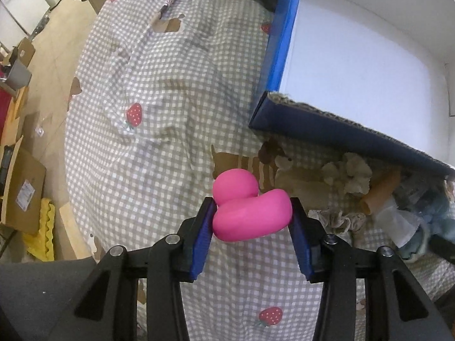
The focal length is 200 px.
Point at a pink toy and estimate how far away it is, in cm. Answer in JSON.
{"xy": [233, 184], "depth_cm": 10.6}
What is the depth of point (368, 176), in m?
0.143
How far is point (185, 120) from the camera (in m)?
0.172
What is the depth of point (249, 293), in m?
0.125
